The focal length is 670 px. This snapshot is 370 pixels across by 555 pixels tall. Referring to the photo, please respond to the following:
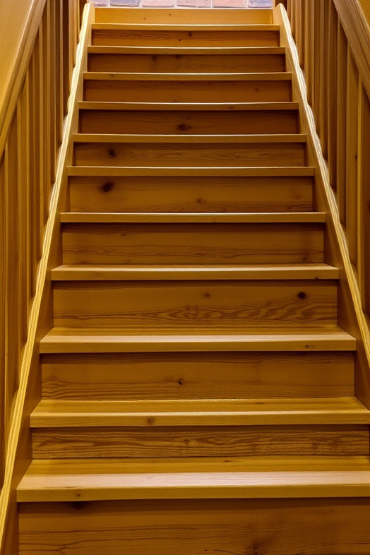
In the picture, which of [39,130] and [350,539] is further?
[39,130]

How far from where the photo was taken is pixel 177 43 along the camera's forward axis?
2.73 metres

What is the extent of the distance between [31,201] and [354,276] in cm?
83

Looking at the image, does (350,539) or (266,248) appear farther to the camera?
(266,248)

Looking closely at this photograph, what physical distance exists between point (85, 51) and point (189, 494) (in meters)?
1.73

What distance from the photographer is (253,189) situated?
2.06 m

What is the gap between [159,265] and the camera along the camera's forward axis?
192cm

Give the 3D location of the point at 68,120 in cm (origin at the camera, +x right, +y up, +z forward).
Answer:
(-38, 51, 214)

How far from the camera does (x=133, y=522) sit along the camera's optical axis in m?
1.43

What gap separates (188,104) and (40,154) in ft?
2.24

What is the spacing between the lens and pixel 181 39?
2729 millimetres

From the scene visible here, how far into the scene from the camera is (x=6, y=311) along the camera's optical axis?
51.9 inches

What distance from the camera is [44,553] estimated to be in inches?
56.2

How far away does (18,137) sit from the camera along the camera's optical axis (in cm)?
142

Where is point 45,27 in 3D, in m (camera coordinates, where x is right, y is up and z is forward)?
(-0.37, 0.67, 1.74)

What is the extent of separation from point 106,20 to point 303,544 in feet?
7.80

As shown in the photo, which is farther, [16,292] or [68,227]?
[68,227]

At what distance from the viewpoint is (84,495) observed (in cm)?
140

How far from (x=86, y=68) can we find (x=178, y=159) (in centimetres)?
65

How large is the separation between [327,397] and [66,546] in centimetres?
68

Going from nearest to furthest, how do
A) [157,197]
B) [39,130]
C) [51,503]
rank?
1. [51,503]
2. [39,130]
3. [157,197]

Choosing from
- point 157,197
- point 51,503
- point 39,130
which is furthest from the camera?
point 157,197

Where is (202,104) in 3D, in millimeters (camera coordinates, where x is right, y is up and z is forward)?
(59, 590, 2229)
